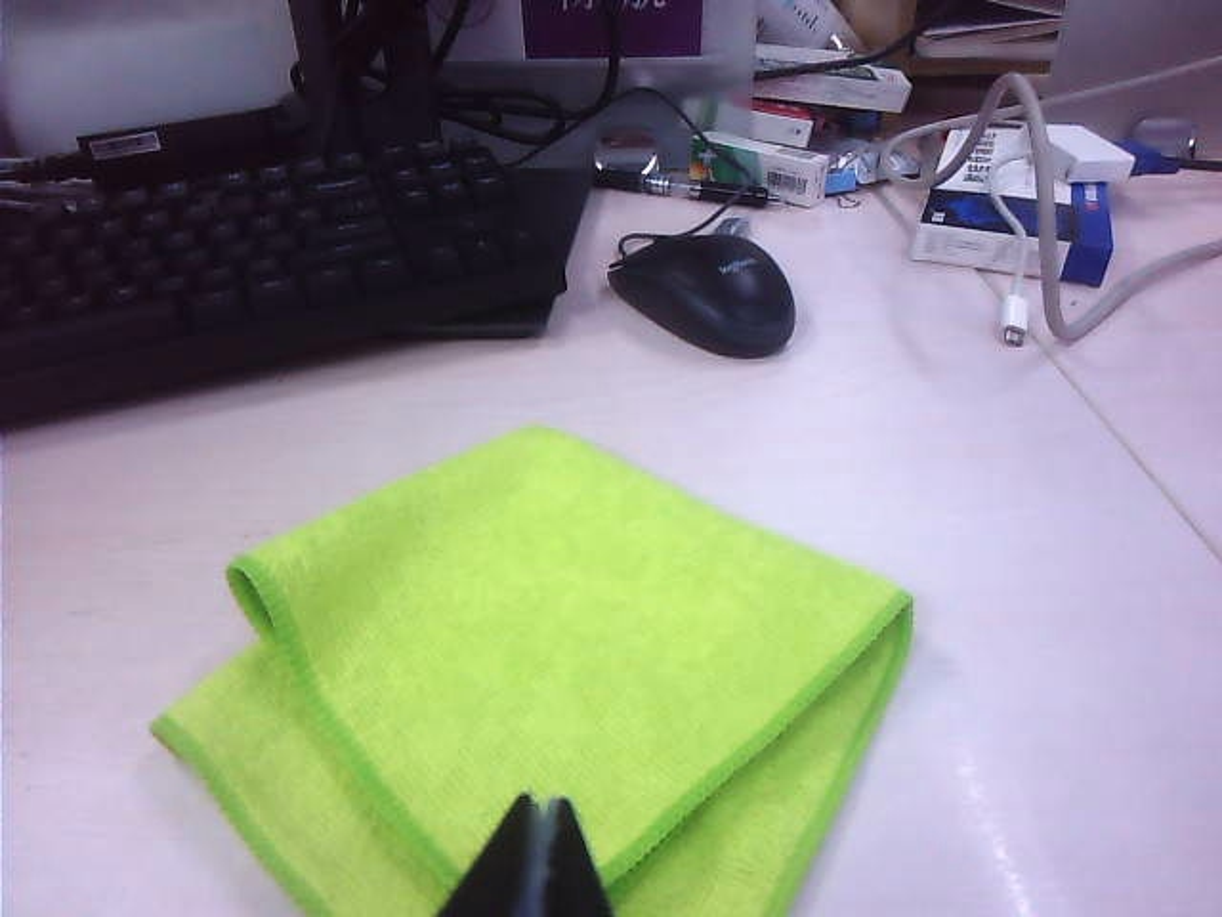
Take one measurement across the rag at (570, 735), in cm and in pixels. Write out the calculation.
Real span ≈ 17.5 cm
Edge pixels: (227, 580), (820, 848)
Span in pixels = √((820 - 227)² + (848 - 580)²) = 651 px
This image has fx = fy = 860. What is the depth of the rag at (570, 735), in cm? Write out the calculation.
Distance from the camera = focal length × real span / span in pixels = 860 × 17.5 / 651 = 23.1 cm
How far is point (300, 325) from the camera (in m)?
0.378
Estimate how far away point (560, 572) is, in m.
0.270
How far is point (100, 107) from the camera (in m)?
0.567
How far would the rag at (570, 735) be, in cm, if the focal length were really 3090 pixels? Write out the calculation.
Distance from the camera = focal length × real span / span in pixels = 3090 × 17.5 / 651 = 83.1 cm
